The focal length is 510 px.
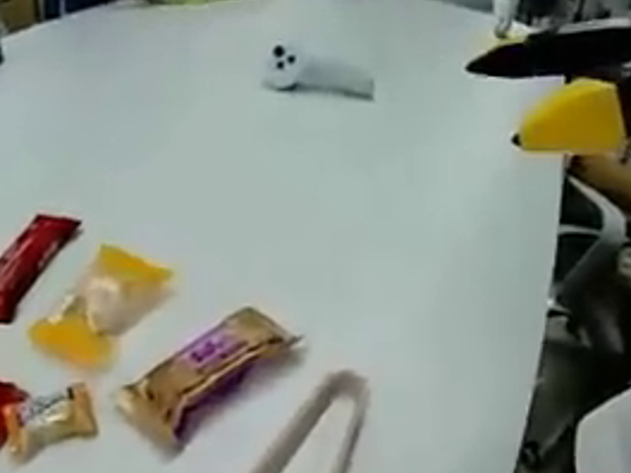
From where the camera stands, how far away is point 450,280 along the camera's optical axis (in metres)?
0.30

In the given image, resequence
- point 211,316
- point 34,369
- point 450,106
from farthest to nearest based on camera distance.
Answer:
point 450,106
point 211,316
point 34,369

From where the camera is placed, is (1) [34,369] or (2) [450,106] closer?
(1) [34,369]

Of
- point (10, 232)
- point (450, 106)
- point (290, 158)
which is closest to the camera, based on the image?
point (10, 232)

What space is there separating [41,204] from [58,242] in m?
0.07

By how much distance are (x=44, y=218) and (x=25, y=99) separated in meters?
0.36

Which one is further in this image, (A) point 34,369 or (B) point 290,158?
(B) point 290,158

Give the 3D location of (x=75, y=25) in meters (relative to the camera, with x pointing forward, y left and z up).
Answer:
(1.002, 0.522, 0.518)

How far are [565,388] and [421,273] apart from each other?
1.05 m

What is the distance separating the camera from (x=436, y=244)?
335mm

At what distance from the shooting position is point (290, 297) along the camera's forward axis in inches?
10.93

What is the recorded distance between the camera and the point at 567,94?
186mm

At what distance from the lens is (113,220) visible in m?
0.33

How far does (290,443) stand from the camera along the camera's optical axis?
197 mm

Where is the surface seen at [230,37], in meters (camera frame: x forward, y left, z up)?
(0.812, 0.134, 0.347)

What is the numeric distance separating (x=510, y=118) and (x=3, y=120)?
600 mm

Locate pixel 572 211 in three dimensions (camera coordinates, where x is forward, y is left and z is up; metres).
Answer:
(0.901, -0.498, 0.073)

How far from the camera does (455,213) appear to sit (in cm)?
37.3

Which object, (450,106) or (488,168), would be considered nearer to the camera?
(488,168)

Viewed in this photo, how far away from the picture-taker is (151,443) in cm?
19.3

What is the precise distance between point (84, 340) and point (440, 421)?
176 millimetres

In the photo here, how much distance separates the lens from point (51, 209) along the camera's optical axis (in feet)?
1.12

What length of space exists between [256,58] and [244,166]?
0.36 m
